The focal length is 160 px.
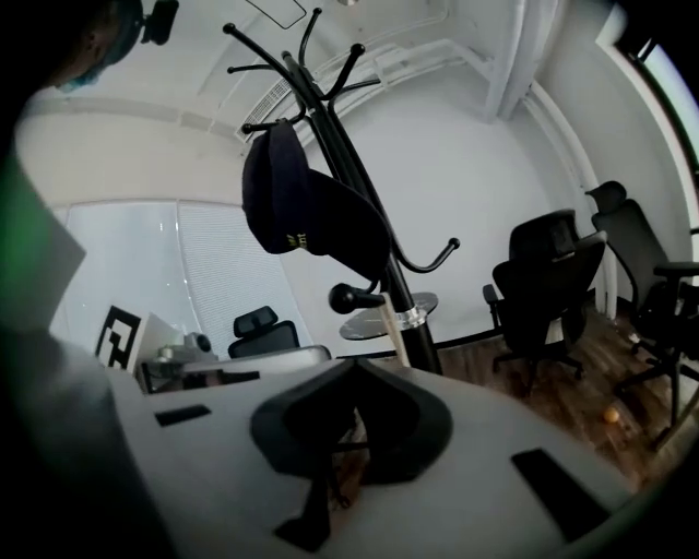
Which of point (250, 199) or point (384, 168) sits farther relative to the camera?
point (384, 168)

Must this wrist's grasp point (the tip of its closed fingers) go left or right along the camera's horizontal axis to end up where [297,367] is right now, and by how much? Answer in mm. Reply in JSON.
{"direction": "left", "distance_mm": 31}

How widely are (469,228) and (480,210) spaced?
196mm

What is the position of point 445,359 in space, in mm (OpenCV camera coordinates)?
(897, 810, 1395)

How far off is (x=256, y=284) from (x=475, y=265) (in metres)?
2.17

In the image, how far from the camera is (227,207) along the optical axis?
153.0 cm

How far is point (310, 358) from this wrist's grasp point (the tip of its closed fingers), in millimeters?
24

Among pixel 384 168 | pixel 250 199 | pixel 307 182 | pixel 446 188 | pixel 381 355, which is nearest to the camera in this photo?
pixel 307 182

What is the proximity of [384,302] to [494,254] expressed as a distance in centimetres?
158.7

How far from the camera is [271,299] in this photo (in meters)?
1.74

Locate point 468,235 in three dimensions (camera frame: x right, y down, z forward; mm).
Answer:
(1003, -366, 1253)

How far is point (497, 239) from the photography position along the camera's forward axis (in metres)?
1.15

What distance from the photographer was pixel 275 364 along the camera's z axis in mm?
92

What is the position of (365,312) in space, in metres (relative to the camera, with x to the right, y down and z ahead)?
(0.109, 0.324, 1.472)

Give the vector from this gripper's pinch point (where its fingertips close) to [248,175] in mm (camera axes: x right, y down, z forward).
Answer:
(-137, -193, 76)

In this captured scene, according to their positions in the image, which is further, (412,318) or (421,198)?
(421,198)

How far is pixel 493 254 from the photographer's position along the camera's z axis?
1.19 meters

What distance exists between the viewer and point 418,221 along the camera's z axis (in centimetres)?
141.7

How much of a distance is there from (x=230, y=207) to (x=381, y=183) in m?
1.70

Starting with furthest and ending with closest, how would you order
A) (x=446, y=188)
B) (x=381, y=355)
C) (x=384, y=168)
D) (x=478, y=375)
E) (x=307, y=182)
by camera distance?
(x=381, y=355)
(x=384, y=168)
(x=446, y=188)
(x=478, y=375)
(x=307, y=182)

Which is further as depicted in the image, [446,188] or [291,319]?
[291,319]

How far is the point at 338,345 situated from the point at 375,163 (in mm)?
2115

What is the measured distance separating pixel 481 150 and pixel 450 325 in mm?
1698

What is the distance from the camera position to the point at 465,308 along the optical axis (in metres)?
1.35

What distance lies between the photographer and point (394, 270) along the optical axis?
0.22 meters

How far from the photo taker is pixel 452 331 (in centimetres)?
143.6

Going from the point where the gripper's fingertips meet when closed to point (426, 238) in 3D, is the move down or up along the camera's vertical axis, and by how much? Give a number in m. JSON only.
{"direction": "up", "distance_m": 0.405}
